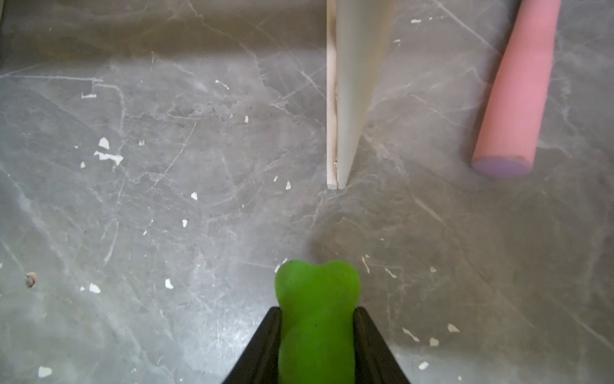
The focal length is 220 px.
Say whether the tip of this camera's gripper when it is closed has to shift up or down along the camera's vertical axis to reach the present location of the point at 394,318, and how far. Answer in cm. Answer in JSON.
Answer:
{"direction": "down", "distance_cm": 1.8}

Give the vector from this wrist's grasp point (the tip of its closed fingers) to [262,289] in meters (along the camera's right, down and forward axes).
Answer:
(-0.032, 0.005, 0.040)

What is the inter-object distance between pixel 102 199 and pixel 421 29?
242 mm

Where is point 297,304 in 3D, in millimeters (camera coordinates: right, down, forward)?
(-6, 42, 88)

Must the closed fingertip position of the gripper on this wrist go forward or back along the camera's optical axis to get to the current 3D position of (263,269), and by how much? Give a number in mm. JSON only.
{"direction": "forward", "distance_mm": 41}

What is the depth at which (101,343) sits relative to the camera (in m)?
0.142

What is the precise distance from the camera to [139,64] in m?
0.159

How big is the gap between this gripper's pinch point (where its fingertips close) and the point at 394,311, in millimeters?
58

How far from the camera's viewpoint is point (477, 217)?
12.7 cm

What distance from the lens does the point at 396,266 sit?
12.9 cm

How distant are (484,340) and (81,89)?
0.312 m

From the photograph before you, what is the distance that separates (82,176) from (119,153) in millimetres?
32

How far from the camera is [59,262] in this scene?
0.151 meters

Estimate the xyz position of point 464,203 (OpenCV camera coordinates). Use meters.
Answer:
(0.089, 0.006, 0.128)

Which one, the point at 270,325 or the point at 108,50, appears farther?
the point at 108,50

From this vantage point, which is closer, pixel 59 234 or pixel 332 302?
pixel 332 302

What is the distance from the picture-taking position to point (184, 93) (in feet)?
0.503

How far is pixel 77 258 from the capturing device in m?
0.150

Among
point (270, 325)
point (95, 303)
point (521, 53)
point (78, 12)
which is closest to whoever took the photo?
point (270, 325)

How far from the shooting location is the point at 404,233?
130mm

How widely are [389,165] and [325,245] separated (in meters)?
0.061

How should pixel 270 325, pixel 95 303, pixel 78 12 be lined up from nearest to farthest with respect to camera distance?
pixel 270 325 < pixel 95 303 < pixel 78 12

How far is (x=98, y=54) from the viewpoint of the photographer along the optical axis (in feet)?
0.535

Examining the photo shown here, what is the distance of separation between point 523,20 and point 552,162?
0.078 metres

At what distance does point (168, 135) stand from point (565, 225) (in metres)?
0.252

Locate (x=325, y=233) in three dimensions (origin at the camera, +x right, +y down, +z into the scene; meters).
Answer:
(0.008, 0.023, 0.135)

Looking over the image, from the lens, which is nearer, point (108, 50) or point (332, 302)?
point (332, 302)
